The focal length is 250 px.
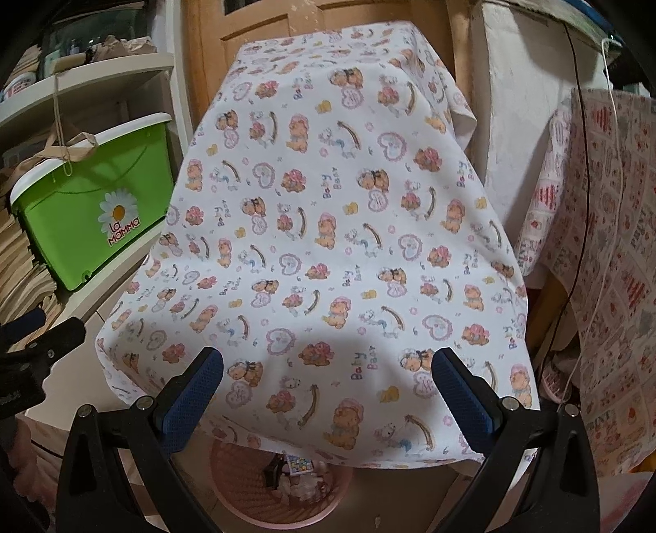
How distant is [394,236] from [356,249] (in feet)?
0.171

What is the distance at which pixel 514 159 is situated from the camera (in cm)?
32.8

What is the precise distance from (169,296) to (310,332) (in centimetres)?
23.5

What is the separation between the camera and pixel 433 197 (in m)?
0.278

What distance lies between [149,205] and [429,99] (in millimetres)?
640

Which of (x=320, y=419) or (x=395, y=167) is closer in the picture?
(x=320, y=419)

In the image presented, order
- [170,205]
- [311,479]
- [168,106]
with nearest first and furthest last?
1. [170,205]
2. [311,479]
3. [168,106]

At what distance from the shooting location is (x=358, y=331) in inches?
9.99

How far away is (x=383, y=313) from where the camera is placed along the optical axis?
0.887ft

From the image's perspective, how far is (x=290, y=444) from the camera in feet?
0.565

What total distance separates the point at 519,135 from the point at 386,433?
490mm

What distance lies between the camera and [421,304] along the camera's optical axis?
0.898 ft

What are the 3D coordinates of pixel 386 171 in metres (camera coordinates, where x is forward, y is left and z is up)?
(0.275, -0.070, 0.124)

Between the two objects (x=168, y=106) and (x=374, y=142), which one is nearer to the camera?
(x=374, y=142)

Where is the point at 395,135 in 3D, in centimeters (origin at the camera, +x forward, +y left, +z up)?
(25.0, -7.7, 16.1)

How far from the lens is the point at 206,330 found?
0.883 feet

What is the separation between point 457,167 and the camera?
23.7 centimetres

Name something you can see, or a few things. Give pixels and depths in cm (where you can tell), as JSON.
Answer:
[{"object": "patterned cloth", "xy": [607, 254]}, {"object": "white bear-print cloth", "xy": [340, 229], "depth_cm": 32.3}, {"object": "pink basket", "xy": [242, 467], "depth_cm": 37.2}, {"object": "green bin", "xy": [90, 213]}]
